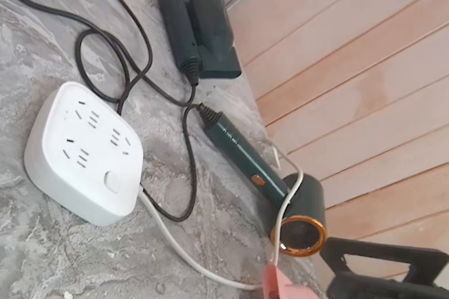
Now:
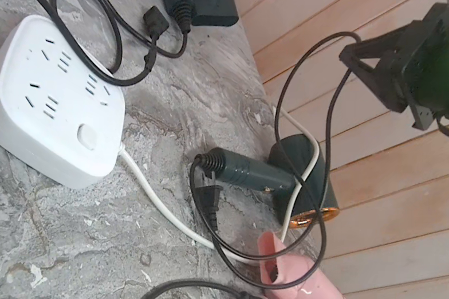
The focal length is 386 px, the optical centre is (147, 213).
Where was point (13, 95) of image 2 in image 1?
[53, 149]
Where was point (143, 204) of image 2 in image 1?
[158, 239]
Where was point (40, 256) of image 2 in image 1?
[72, 284]
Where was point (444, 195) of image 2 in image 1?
[438, 231]
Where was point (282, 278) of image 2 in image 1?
out of view
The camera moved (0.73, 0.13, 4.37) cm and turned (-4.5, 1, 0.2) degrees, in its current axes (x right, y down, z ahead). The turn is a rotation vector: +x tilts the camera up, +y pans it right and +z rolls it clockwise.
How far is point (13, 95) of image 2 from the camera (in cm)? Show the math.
In image 1: (53, 149)
Lens distortion: small, but non-square pixels can throw off triangulation
Depth by eye ≈ 23.1 cm
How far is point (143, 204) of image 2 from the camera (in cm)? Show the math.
In image 1: (158, 239)
Lens distortion: small
Without the rotation = (158, 239) rotated by (4.5, -1, -0.2) degrees = (151, 209)
Shift in x = 151 − 143 = 8 px, too small to triangulate
Depth by eye ≈ 33.7 cm
